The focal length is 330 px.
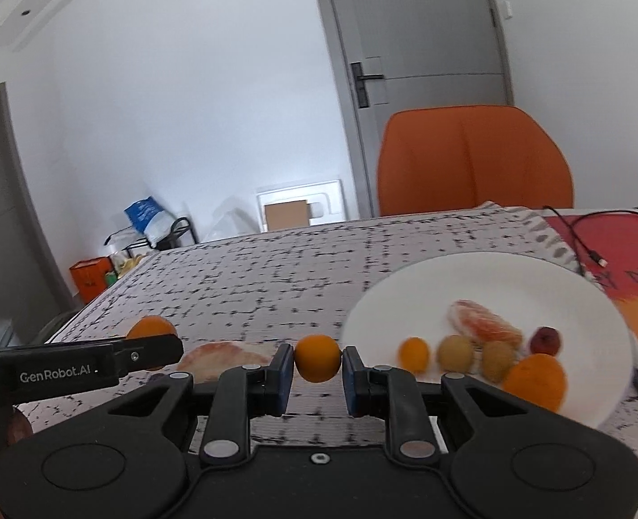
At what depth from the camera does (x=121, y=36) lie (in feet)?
4.68

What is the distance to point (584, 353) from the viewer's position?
0.17 meters

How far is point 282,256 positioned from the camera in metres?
0.44

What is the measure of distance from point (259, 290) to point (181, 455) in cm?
31.8

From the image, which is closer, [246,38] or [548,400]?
[548,400]

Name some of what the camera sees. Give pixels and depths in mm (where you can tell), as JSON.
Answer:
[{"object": "peeled citrus segment", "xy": [482, 324], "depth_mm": 213}, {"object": "dark red fruit", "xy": [544, 340], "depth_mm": 180}, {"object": "larger orange", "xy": [534, 380], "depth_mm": 143}, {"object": "red mat", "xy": [615, 245]}, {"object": "small orange fruit", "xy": [317, 358], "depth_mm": 128}, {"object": "white plate", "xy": [400, 299], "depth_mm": 262}]

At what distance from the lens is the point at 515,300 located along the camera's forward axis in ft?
0.79

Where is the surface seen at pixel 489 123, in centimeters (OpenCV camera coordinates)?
(39.7, -32.1, 66.5)

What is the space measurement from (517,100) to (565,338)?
5.146 feet

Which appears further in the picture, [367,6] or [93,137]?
[93,137]

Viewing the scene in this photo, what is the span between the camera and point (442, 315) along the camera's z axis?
0.26 metres

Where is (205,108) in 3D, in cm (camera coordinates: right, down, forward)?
(-61.3, -81.9, 160.8)

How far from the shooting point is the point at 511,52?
116.9cm

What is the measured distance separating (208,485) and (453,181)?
2.447 feet

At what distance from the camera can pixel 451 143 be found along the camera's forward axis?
68.2cm

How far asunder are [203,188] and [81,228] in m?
1.17

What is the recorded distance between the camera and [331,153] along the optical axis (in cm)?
163.1

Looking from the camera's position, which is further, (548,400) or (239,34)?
(239,34)
